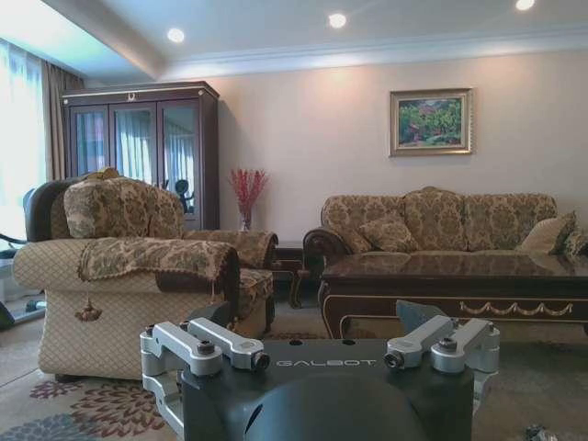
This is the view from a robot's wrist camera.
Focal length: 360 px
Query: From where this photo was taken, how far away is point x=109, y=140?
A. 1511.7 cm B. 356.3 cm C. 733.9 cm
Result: B
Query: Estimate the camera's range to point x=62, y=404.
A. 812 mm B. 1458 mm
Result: B
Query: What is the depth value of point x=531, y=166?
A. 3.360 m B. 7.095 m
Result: A
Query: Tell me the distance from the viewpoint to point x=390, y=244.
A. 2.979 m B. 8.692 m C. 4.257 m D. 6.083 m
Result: A
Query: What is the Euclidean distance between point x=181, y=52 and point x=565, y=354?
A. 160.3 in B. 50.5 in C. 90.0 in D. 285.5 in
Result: A
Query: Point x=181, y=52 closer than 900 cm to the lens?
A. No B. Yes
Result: B
